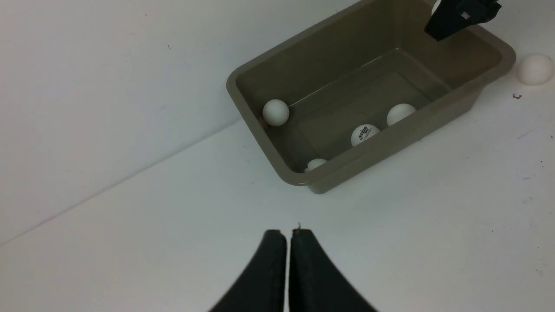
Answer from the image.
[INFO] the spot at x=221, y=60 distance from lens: 21.1in.
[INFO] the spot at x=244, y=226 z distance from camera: 19.9in.
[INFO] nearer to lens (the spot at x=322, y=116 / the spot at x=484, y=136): The spot at x=484, y=136.
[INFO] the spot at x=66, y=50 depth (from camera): 17.3in.
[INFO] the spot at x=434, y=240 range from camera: 17.3in.
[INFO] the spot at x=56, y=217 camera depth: 23.4in.
